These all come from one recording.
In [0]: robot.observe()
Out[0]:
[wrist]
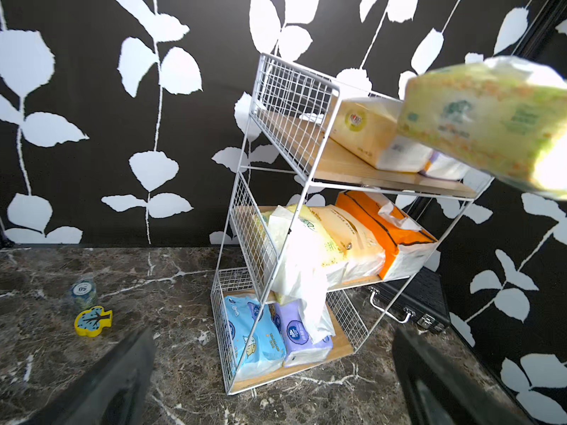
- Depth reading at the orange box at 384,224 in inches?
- about 15.3 inches
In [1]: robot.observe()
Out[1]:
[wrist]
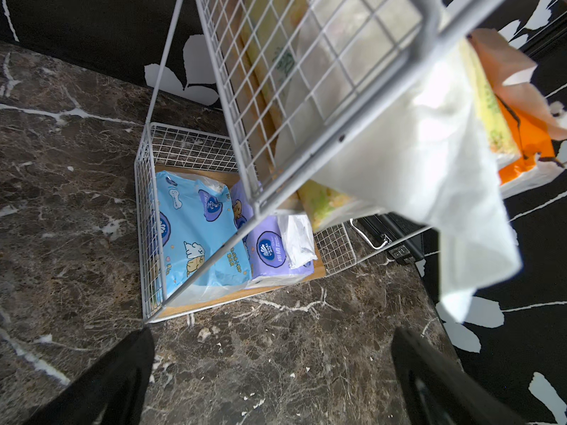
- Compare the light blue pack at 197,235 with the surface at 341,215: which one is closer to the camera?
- the surface at 341,215
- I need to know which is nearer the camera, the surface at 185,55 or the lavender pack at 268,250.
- the lavender pack at 268,250
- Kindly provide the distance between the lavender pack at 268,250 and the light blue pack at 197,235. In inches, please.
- about 3.4 inches
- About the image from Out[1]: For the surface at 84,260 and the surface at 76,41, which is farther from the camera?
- the surface at 76,41
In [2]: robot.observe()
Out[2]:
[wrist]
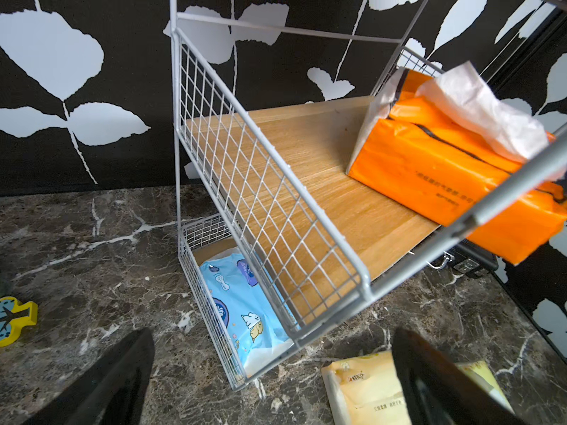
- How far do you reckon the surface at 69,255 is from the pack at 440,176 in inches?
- about 18.4 inches
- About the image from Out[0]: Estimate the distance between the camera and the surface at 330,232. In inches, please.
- about 14.6 inches
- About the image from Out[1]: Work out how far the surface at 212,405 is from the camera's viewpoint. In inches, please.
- about 10.4 inches
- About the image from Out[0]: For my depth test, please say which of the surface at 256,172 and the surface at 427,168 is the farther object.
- the surface at 256,172
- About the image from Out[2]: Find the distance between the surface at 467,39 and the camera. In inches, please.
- about 19.2 inches
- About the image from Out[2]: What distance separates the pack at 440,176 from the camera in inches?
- about 7.6 inches
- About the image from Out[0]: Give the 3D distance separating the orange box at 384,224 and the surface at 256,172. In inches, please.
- about 14.1 inches
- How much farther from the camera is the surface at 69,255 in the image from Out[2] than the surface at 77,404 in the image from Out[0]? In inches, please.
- 11.0 inches
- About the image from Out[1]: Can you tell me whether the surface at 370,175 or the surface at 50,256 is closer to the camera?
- the surface at 370,175
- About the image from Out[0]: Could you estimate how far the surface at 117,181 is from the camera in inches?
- about 20.7 inches
